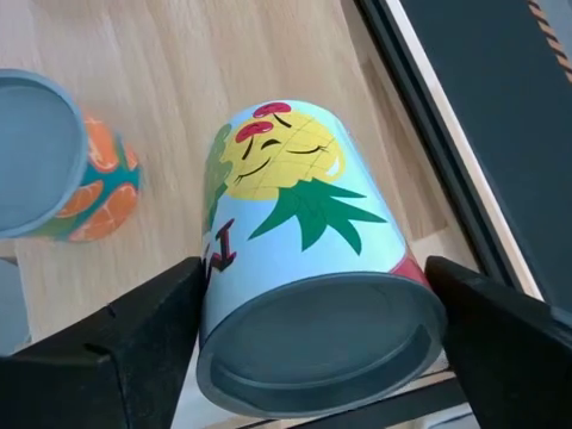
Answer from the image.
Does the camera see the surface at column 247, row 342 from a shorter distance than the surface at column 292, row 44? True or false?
True
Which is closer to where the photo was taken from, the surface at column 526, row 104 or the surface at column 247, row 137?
surface at column 247, row 137
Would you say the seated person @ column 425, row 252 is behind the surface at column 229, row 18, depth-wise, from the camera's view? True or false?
No seated person visible
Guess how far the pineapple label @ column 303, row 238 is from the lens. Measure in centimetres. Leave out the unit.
8.6
